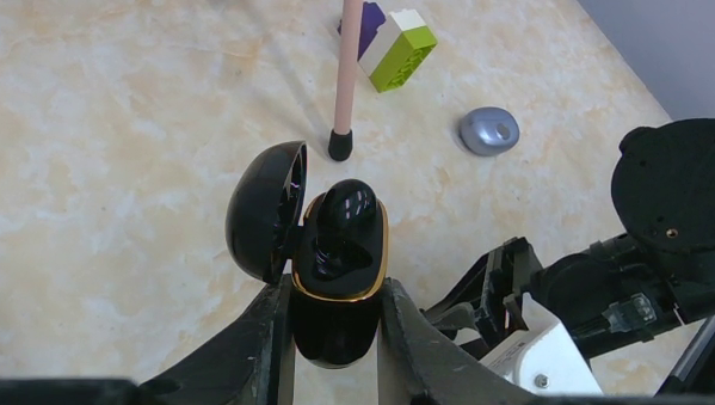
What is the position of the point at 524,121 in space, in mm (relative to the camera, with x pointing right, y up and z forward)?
(182, 88, 577)

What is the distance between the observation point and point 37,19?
1.222 feet

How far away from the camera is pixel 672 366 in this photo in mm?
510

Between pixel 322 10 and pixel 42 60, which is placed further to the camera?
pixel 322 10

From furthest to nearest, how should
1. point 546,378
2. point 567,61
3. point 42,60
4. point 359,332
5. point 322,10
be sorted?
point 567,61 → point 322,10 → point 42,60 → point 546,378 → point 359,332

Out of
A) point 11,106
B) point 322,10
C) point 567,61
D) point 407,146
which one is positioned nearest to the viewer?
point 11,106

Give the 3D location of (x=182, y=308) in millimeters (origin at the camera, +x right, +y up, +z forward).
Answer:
(-114, -69, 327)

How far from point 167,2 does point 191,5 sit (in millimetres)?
20

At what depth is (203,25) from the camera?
439mm

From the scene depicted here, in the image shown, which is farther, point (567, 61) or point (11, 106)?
point (567, 61)

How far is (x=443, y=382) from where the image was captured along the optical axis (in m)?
0.07

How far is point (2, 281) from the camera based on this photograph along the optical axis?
0.948 ft

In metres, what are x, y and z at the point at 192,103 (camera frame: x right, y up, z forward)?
(-0.129, 0.077, 0.400)

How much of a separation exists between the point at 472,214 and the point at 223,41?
268 millimetres

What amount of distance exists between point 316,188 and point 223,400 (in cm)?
35.8

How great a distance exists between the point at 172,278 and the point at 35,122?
0.14 meters

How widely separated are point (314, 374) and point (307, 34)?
0.31 metres

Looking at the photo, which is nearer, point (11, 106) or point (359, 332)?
point (359, 332)

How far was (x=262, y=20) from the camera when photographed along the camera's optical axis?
1.542 feet

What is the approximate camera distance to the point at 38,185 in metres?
0.32

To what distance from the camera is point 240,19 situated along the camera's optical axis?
0.46m

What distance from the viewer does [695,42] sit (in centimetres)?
72.9

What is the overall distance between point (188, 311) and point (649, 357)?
1.428 feet
